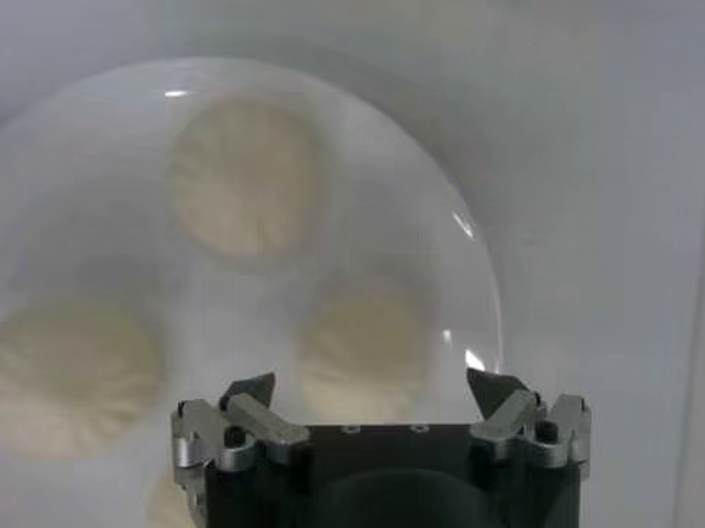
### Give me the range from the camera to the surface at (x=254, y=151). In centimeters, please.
25.8 centimeters, roughly.

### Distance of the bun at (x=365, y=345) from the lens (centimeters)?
It's 28.0 centimeters away.

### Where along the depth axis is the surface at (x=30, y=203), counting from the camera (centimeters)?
Around 23.0 centimeters.

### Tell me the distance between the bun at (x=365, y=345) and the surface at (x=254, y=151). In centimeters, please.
Looks like 12.7 centimeters.

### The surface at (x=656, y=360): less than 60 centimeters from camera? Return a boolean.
true

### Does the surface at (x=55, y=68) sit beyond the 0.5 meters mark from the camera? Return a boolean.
false

